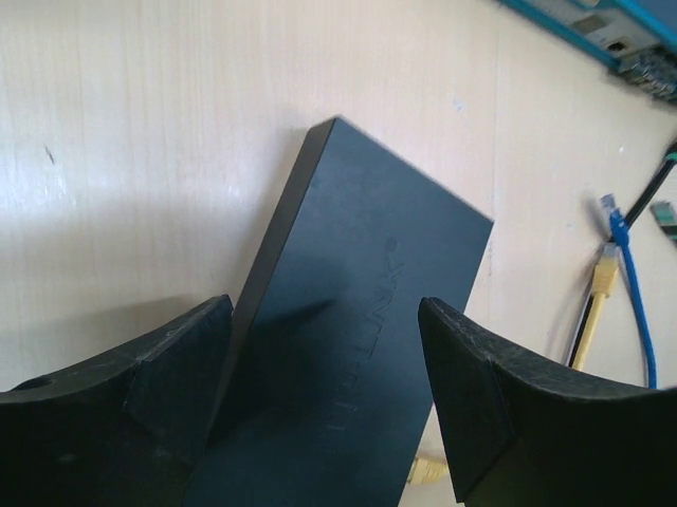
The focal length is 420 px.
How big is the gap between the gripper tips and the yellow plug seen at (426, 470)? about 4.6 inches
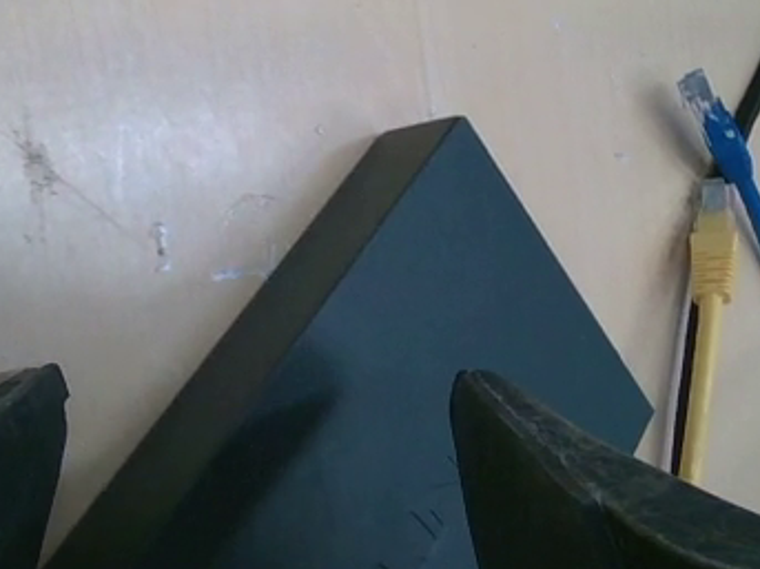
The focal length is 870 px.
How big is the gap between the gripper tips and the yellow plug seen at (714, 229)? about 7.1 inches
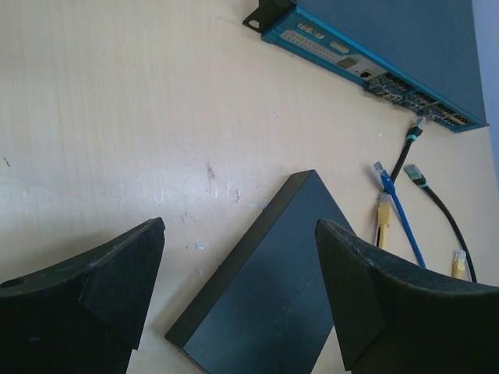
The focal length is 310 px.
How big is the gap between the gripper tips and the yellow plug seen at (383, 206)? about 9.0 inches
